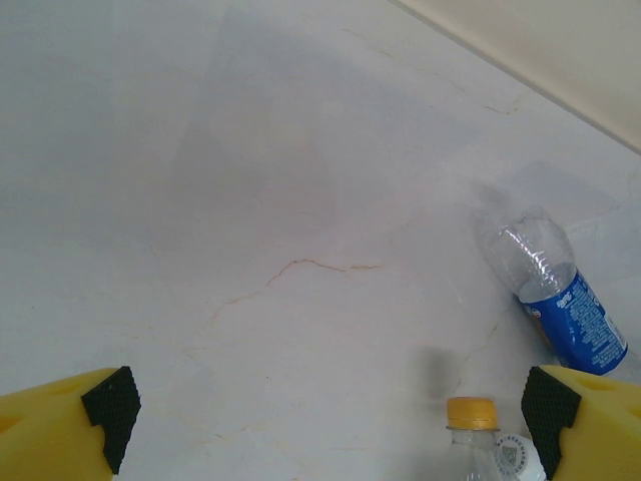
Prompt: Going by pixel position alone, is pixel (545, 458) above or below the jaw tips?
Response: below

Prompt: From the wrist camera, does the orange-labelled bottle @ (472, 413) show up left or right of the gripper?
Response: right

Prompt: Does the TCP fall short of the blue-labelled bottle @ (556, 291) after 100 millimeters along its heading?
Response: yes

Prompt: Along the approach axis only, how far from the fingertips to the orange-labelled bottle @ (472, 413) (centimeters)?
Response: 10.2 centimeters

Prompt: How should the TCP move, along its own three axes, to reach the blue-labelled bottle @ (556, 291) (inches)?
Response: right by 7.2 inches, down by 3.8 inches, forward by 7.5 inches

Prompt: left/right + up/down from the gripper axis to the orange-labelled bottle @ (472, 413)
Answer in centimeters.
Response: right by 9.1 centimeters, down by 12.9 centimeters

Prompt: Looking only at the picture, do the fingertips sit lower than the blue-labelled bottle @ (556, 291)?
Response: yes

